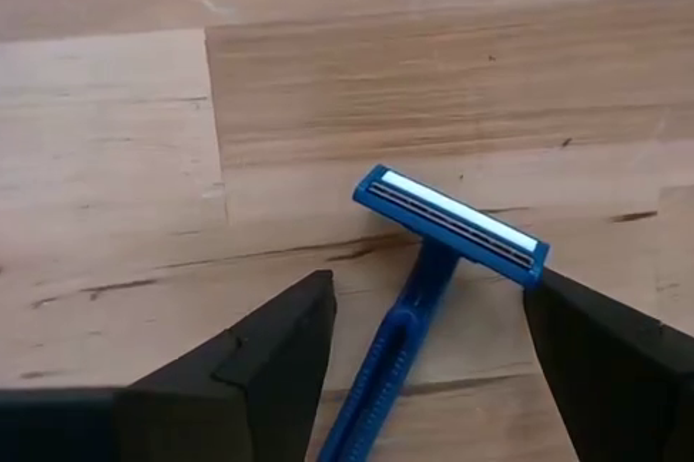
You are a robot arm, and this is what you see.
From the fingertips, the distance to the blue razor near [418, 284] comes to 0.5 cm.
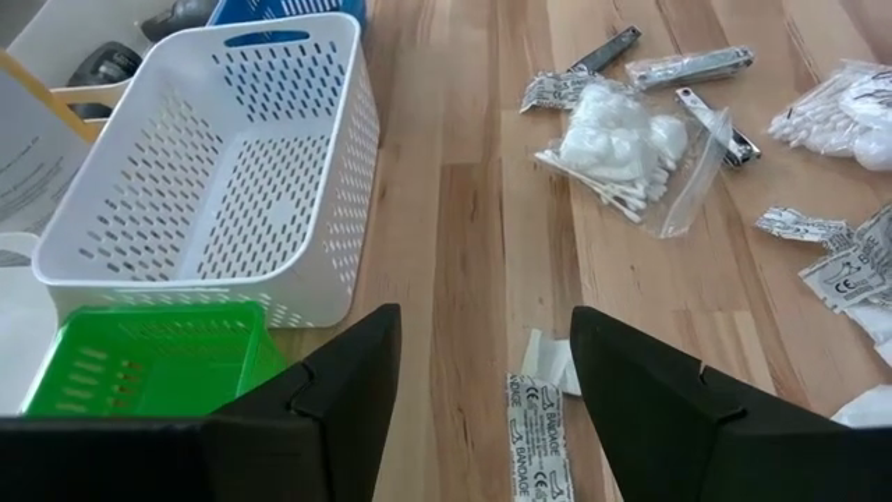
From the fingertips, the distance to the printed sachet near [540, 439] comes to 14.5 cm.
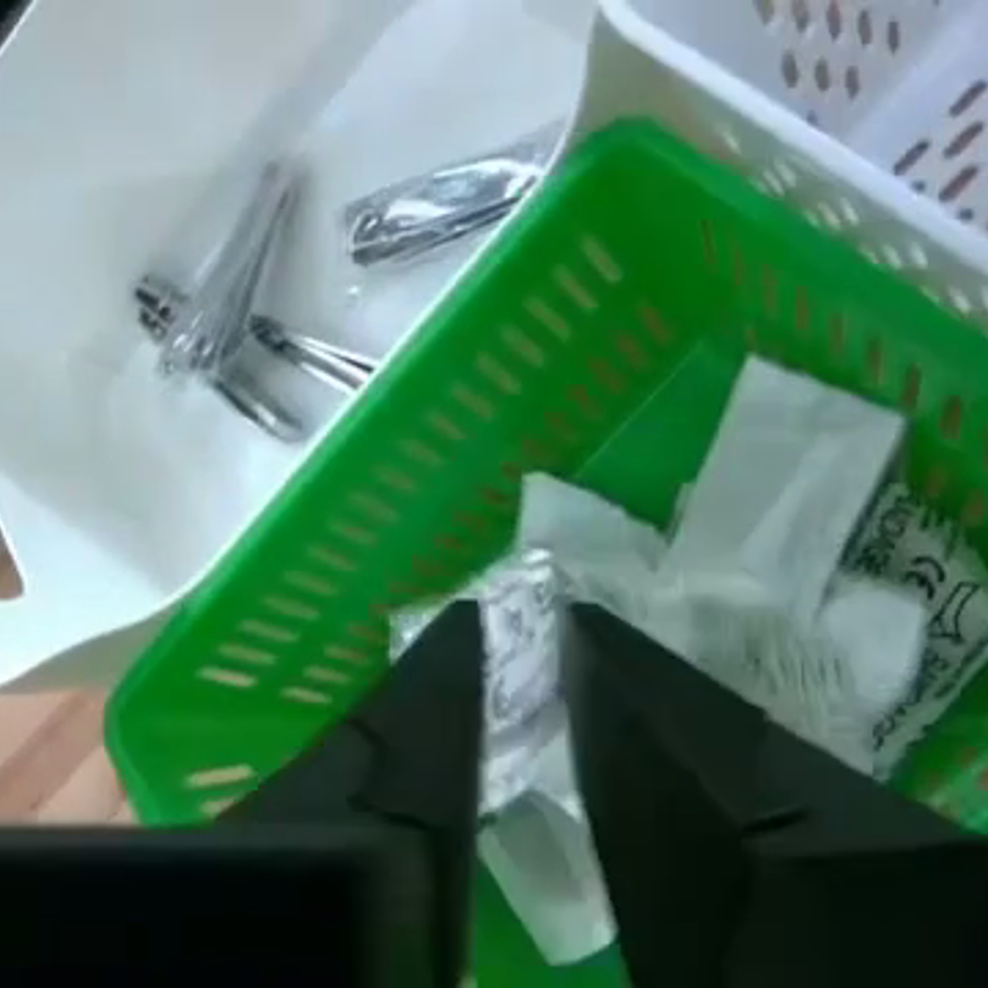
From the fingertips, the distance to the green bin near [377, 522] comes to 7.6 cm.
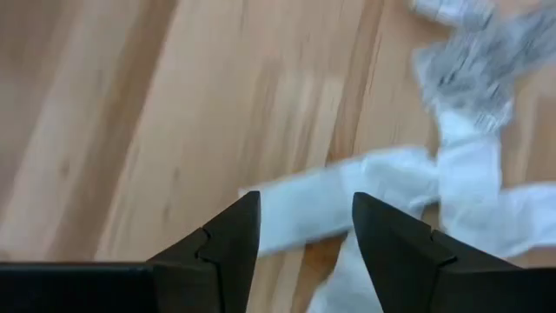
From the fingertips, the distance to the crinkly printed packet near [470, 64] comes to 10.2 cm.
